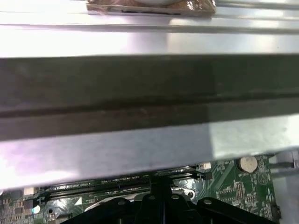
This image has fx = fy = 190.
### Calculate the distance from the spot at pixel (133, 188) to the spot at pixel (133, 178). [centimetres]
1.0

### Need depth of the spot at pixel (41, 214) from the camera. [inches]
6.1

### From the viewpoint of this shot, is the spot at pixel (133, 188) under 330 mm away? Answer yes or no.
Yes

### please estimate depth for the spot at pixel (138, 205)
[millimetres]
110

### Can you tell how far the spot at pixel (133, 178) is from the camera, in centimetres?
17.0

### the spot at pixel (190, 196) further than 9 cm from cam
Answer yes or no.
Yes

